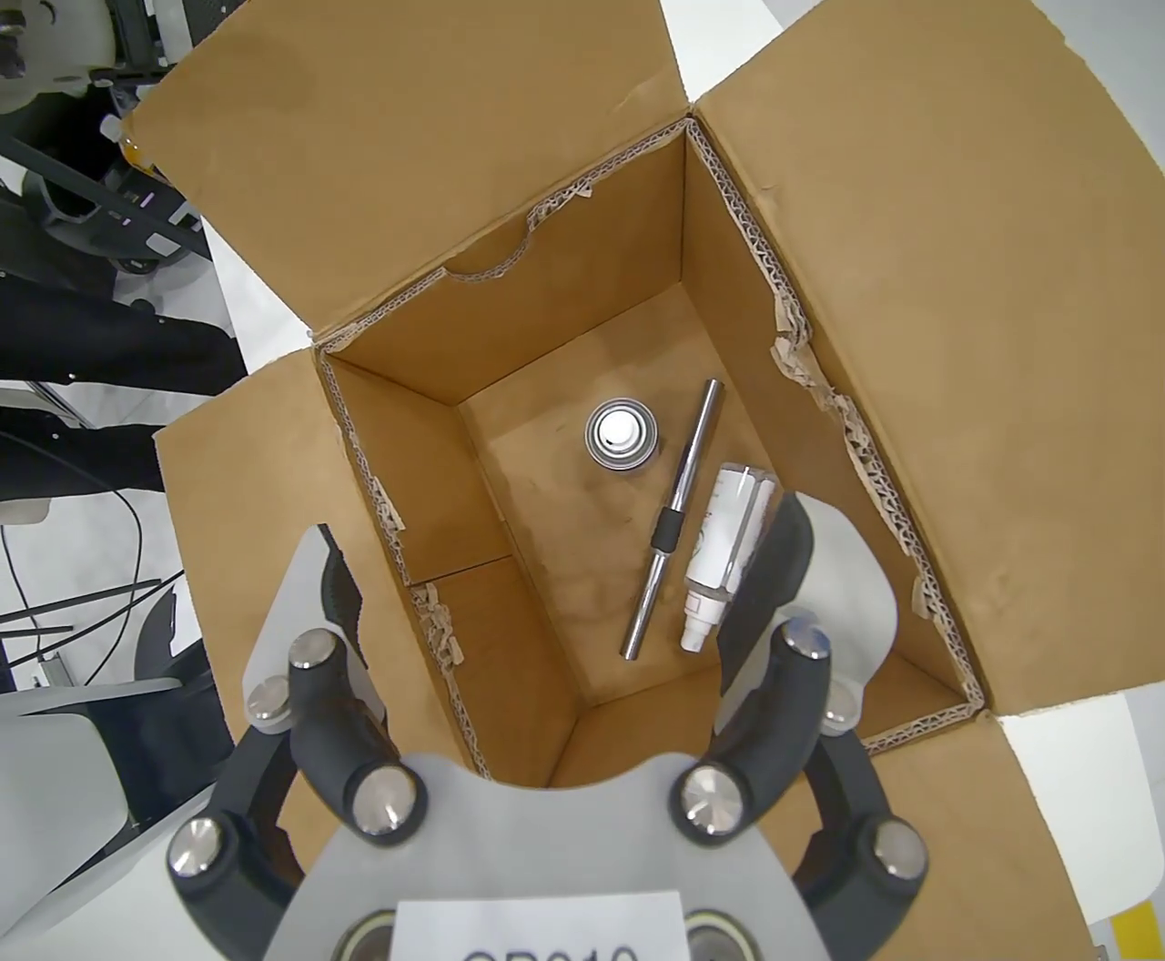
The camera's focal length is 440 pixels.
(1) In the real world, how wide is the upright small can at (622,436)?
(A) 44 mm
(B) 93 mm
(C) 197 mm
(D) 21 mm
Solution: A
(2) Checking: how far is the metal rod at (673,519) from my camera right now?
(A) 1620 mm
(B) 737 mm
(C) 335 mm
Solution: C
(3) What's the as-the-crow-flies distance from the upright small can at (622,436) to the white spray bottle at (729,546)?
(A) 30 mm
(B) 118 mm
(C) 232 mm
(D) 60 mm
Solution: B
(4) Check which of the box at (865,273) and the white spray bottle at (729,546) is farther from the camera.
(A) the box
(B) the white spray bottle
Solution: B
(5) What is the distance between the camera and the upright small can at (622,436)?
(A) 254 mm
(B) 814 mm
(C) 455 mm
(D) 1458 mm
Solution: A
